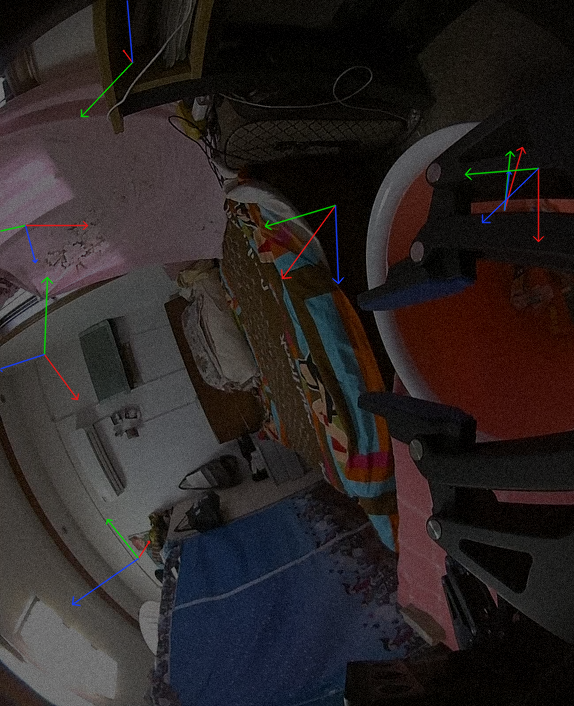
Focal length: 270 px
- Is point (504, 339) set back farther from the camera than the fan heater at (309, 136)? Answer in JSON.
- {"value": false}
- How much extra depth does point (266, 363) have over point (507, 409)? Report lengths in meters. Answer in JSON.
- {"value_m": 1.33}
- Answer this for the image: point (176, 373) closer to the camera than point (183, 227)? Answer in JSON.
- {"value": false}
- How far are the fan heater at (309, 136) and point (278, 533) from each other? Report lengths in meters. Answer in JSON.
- {"value_m": 1.81}
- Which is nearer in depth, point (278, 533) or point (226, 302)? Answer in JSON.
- {"value": "point (278, 533)"}
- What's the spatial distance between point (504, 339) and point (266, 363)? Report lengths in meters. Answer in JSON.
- {"value_m": 1.32}
